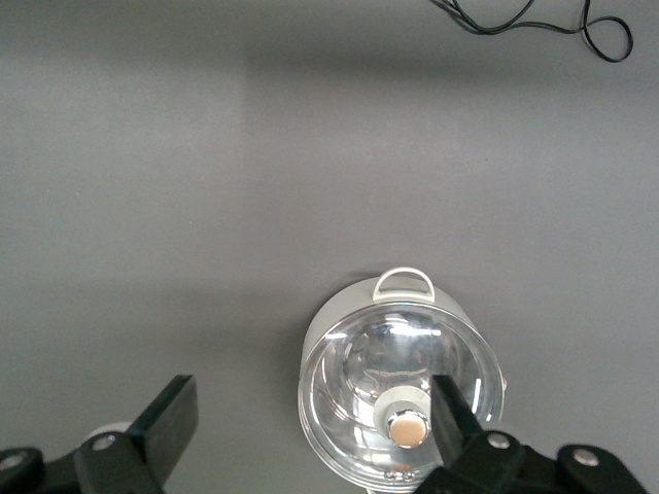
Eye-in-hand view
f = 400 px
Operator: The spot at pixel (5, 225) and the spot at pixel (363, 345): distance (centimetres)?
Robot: 54.2
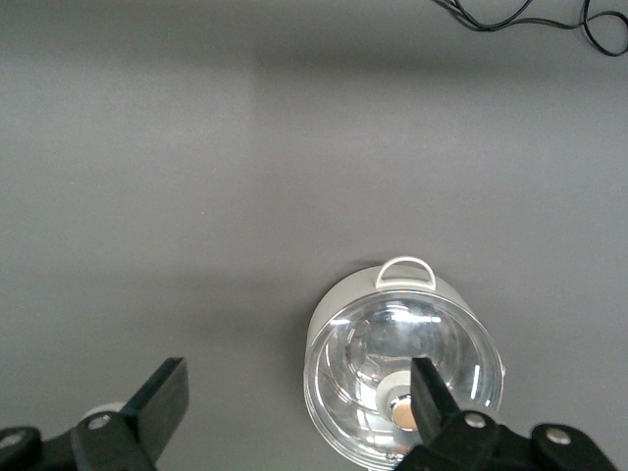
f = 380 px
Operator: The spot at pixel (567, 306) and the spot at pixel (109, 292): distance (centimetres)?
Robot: 70.9
